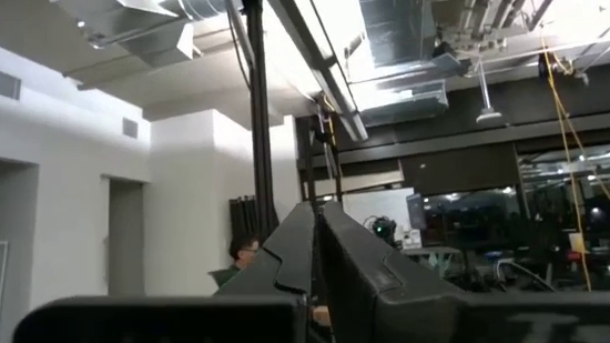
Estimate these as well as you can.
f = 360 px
Q: What is the distance between the camera and point column 420, row 223? I need it in metres. Roughly is fine. Number only.
A: 4.3
Q: Camera-wise, point column 267, row 213 or point column 150, row 57, which is closer?
A: point column 267, row 213
Q: At what distance from the camera does point column 577, row 30 appear? I need it in metres. Roughly is fine. Number only.
A: 3.5
Q: hey which is further back, point column 91, row 90 or point column 459, row 73
A: point column 91, row 90
Q: Give me the range from the camera to point column 582, row 153. I need it in metres. Roughly is fine. Number only.
A: 4.1
